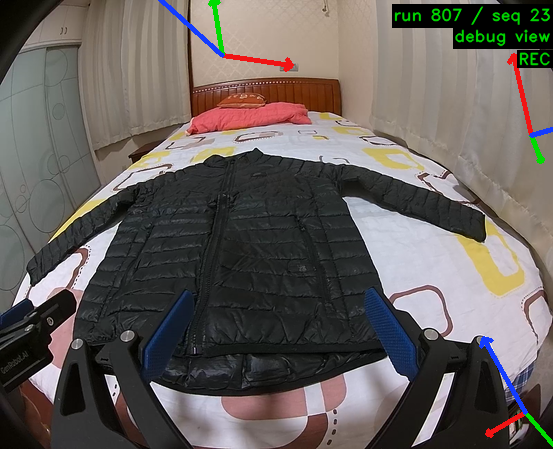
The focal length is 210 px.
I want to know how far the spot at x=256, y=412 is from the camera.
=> Around 15.0 cm
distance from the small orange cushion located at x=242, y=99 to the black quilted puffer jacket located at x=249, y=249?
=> Around 140.9 cm
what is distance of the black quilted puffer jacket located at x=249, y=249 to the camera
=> Around 29.4 cm
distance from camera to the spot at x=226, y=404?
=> Around 15.5 cm
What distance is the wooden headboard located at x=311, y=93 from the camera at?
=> Around 155.0 cm
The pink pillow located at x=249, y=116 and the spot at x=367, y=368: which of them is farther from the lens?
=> The pink pillow located at x=249, y=116
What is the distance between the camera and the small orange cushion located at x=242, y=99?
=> Around 128.0 cm
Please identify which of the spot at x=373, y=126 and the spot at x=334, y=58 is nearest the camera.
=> The spot at x=373, y=126
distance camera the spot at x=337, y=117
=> Around 148.1 cm
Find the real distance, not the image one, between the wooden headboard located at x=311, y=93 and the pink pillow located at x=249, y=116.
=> Around 71.9 cm
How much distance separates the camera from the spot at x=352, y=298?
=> Around 23.9 cm
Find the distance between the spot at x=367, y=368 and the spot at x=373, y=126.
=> Around 115.4 cm
